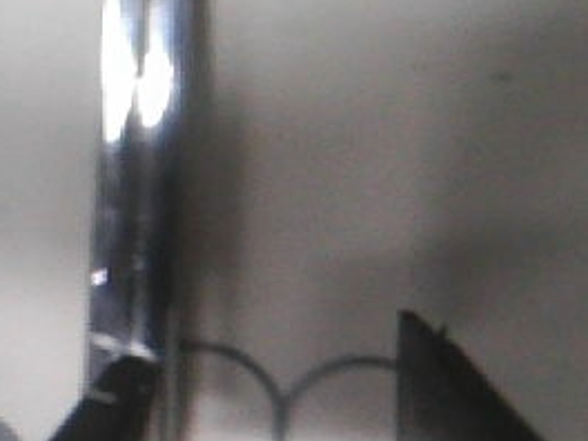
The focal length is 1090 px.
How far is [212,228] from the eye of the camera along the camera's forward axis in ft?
0.444

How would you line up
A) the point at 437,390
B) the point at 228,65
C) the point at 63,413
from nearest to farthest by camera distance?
the point at 437,390, the point at 228,65, the point at 63,413

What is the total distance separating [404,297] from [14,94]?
2.11 inches

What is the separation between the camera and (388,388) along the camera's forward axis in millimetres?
141

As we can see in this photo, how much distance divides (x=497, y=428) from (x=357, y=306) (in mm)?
43

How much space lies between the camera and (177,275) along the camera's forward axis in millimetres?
138

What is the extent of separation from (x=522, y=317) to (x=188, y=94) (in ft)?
0.158

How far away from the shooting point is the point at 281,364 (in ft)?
0.464

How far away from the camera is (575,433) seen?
5.49 inches

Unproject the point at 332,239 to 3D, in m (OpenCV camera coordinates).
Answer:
(0.005, 0.002, 0.134)

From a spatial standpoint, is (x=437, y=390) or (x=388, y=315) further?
(x=388, y=315)

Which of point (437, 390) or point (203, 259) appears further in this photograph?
point (203, 259)

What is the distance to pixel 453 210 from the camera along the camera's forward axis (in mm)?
130

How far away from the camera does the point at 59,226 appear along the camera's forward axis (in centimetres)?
13.8

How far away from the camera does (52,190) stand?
0.446ft

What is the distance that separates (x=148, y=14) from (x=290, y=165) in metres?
0.025

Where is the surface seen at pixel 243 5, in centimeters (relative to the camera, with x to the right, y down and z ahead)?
(-0.6, -2.5, 12.4)

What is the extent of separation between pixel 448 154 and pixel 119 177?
0.040 m

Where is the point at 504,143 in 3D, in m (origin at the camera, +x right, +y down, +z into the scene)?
(0.024, -0.009, 0.127)

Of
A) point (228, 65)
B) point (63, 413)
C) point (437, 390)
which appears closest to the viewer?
point (437, 390)

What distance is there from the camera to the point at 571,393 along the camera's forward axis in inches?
5.41
